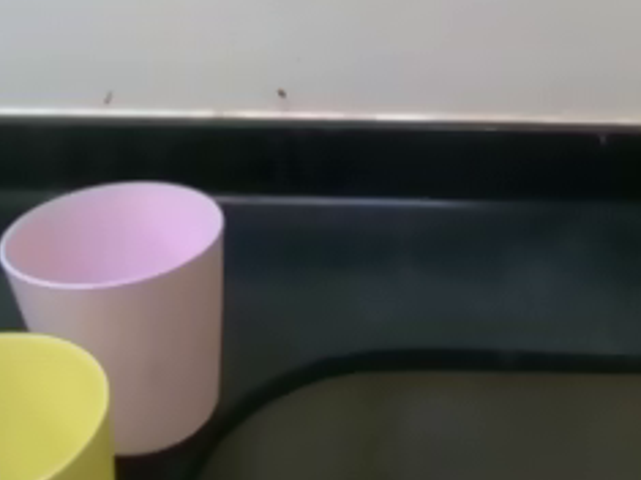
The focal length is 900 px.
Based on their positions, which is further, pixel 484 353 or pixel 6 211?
pixel 6 211

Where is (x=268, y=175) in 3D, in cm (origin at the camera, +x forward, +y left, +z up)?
(52.5, 2.8, 3.8)

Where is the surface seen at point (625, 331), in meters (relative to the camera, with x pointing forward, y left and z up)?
(0.391, -0.138, -0.041)

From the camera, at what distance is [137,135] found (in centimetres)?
52.8

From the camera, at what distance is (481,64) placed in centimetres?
50.0

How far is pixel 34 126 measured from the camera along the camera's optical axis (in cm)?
53.6

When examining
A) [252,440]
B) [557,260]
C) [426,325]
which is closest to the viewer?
[252,440]

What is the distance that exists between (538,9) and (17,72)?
0.304 metres

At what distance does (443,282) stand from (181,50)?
209mm

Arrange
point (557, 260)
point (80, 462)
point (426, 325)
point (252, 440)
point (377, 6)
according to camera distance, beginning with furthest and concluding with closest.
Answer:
point (377, 6), point (557, 260), point (426, 325), point (252, 440), point (80, 462)

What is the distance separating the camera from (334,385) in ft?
1.267

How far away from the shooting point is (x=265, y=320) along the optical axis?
41.8 cm

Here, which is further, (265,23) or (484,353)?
(265,23)

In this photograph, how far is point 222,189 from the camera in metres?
0.532

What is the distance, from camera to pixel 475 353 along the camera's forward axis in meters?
0.387

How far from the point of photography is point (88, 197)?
1.189ft

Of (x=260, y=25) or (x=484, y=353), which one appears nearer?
(x=484, y=353)

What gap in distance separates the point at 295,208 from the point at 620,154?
18.6 centimetres

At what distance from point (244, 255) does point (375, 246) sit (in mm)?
68

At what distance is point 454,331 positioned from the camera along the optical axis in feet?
1.312

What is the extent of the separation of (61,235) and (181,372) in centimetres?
7.2

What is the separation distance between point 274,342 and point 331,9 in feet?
0.656

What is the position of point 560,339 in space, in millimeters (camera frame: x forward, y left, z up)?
(388, -107, -44)
